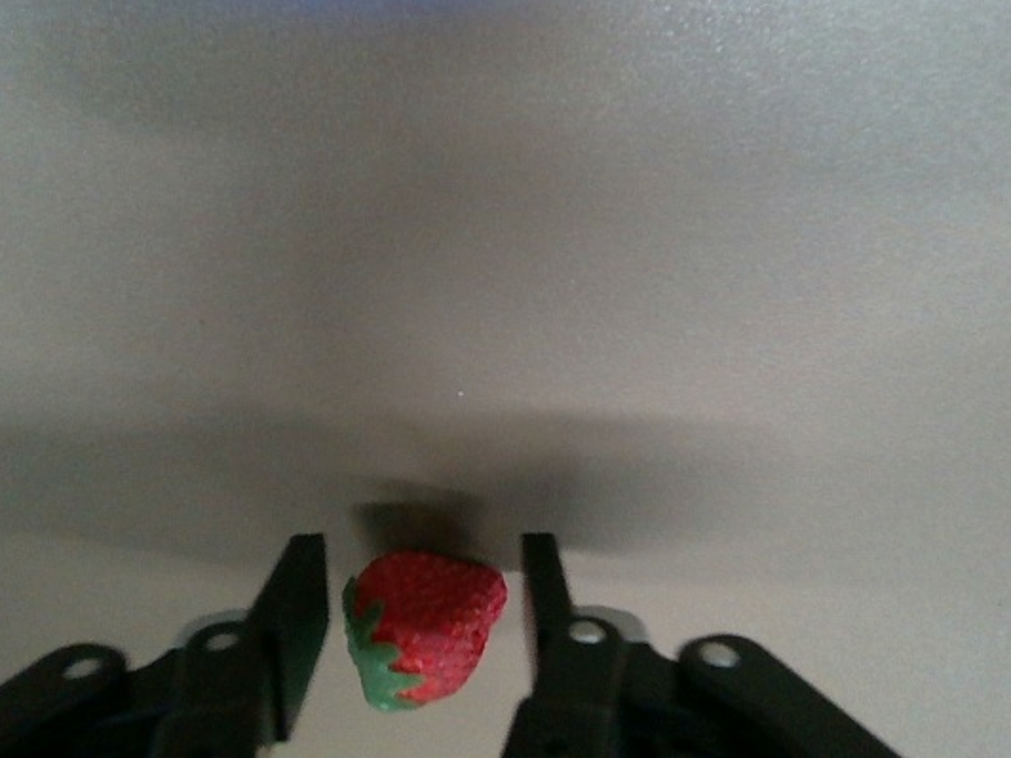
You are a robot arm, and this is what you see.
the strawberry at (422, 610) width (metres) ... 0.029
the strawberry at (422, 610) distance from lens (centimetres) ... 14.4
